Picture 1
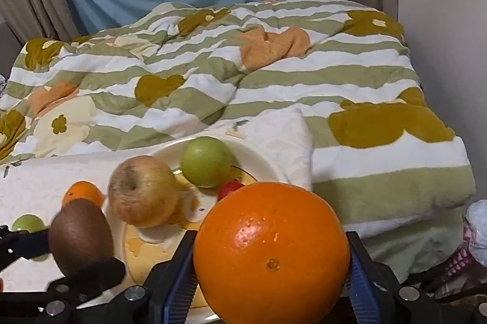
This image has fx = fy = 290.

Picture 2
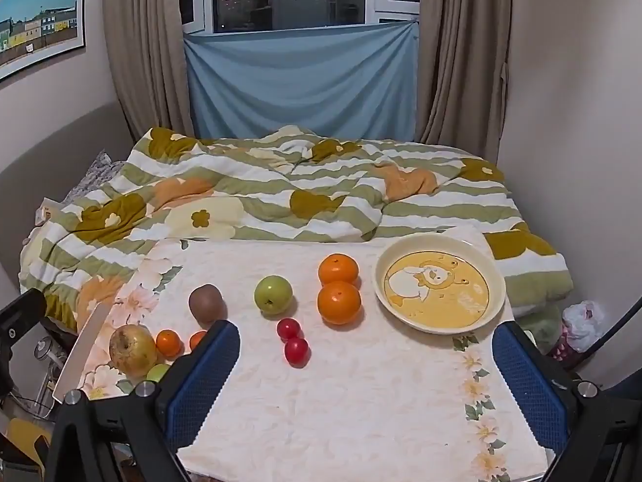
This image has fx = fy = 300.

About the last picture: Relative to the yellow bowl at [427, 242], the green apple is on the left in the image.
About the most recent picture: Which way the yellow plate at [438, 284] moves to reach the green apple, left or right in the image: left.
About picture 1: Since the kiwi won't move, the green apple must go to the left in the image to meet it.
